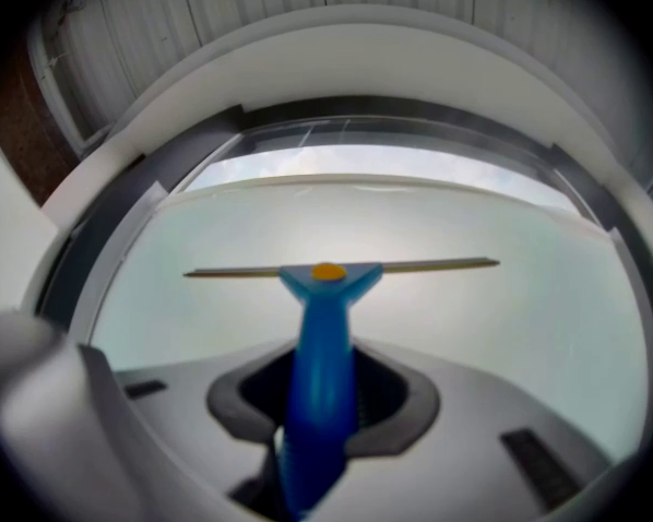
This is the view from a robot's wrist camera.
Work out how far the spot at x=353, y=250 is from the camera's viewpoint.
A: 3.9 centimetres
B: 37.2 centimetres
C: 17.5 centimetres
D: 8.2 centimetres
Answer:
C
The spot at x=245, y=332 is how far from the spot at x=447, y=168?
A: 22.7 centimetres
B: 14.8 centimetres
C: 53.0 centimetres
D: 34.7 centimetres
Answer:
C
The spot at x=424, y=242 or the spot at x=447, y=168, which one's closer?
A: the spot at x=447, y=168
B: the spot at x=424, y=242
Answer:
B
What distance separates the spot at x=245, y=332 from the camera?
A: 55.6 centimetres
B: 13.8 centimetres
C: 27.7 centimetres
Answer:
B
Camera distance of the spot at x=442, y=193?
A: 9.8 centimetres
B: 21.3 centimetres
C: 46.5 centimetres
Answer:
B
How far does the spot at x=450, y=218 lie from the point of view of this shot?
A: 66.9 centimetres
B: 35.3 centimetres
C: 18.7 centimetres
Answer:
C
